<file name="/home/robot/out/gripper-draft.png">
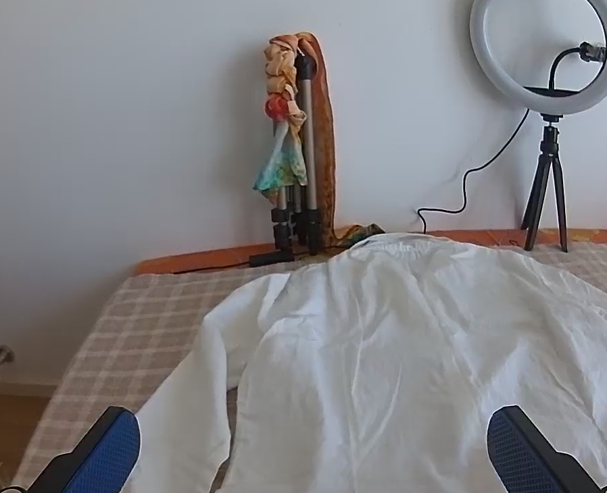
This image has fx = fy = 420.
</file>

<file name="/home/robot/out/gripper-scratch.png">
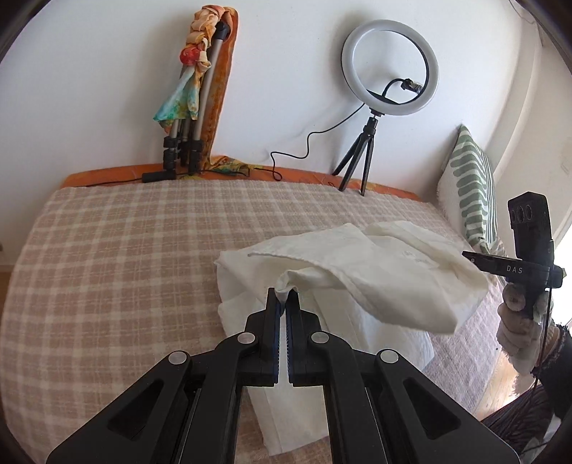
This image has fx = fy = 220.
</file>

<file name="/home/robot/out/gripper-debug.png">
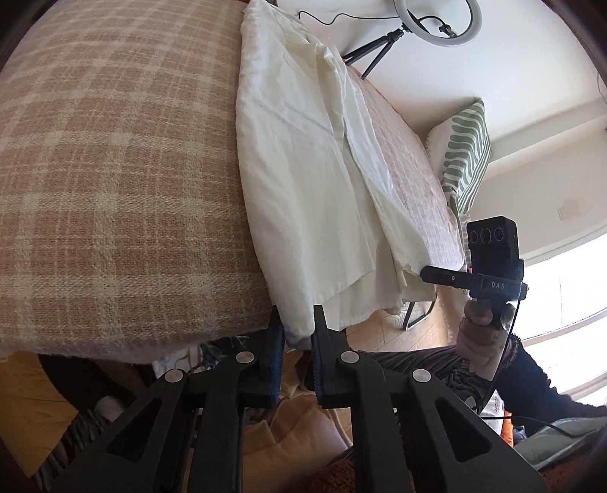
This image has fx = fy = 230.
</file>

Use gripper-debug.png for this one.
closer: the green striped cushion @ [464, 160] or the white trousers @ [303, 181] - the white trousers
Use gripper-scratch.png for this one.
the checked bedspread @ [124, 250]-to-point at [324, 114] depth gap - 246 mm
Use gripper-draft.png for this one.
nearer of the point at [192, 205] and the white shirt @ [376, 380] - the white shirt @ [376, 380]
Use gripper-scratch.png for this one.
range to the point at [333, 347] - 71 mm
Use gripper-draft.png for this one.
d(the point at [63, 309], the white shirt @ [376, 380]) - 688 mm
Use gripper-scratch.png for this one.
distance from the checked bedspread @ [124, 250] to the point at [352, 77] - 530 mm
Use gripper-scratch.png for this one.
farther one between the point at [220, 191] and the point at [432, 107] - the point at [432, 107]
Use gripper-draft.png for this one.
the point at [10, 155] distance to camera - 615 mm
